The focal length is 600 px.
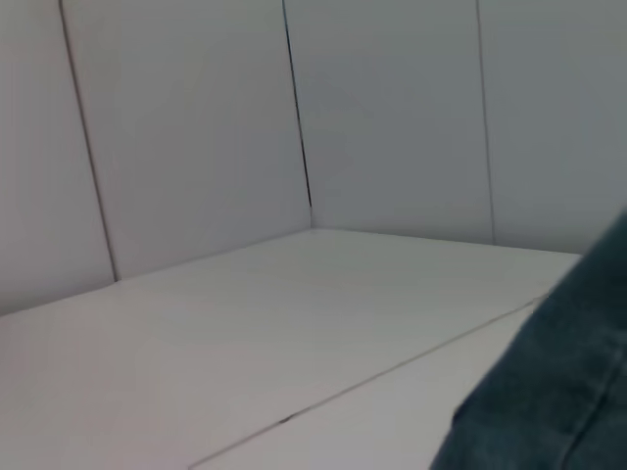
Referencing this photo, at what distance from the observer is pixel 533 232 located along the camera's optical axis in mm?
821

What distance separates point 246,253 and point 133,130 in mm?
270

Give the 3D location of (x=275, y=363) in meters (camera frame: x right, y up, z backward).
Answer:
(-0.028, -0.112, -0.532)

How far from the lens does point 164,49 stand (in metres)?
0.96

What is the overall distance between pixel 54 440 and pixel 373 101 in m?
0.72

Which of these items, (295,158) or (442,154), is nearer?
(442,154)

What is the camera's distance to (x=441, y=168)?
2.990ft

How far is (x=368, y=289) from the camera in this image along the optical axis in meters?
0.71

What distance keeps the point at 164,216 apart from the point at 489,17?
0.57 metres

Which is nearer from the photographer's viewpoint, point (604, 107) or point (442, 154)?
point (604, 107)

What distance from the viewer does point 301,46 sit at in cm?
107.6

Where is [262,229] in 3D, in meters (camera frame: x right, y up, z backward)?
(-0.082, 0.015, -1.086)

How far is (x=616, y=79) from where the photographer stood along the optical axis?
0.70 metres

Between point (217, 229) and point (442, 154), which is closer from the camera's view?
point (442, 154)

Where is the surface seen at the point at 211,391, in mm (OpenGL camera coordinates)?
(-79, -127, -495)

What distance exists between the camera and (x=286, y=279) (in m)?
0.81

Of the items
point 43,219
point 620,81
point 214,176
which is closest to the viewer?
point 620,81

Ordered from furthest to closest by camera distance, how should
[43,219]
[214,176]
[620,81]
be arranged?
1. [214,176]
2. [43,219]
3. [620,81]

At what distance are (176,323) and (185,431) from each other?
0.876 feet

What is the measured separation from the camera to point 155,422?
1.492ft

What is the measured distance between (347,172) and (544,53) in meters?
0.40

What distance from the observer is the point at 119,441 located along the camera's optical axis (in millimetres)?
434

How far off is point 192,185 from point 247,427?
63.6cm
